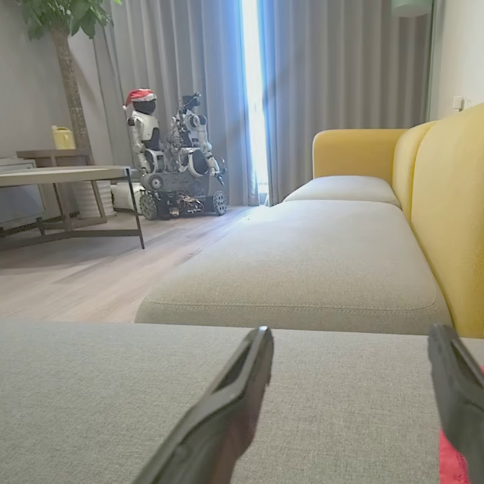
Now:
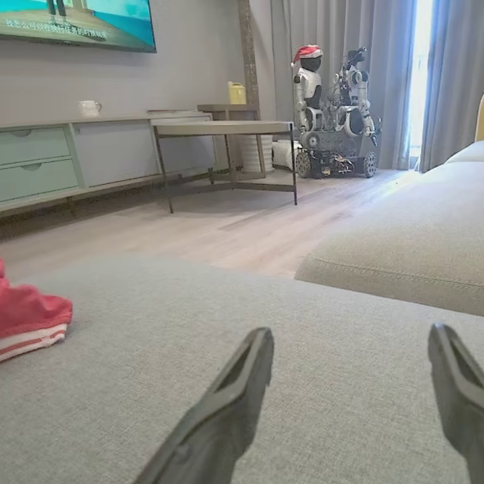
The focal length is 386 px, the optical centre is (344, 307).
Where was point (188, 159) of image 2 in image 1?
[10, 210]
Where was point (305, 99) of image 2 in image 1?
[143, 142]
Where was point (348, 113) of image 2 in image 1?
[190, 155]
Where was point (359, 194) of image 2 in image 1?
[211, 232]
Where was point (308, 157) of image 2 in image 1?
[152, 198]
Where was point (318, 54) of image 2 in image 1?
[151, 98]
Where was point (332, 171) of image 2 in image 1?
[181, 212]
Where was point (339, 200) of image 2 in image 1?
[191, 239]
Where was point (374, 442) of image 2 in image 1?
[172, 418]
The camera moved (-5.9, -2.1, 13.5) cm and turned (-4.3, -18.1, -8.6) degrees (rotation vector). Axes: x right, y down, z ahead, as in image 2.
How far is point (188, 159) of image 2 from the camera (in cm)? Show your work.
Match in image 1: (10, 210)
Lens distortion: too large to triangulate
Depth ≈ 257.1 cm
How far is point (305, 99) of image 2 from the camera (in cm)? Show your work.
Match in image 1: (143, 142)
Lens distortion: small
Without the rotation = (143, 142) rotated by (4.3, 18.1, 8.6) degrees = (302, 106)
Shift in y = 106 - 99 = 7 px, too small to triangulate
Depth ≈ 344.2 cm
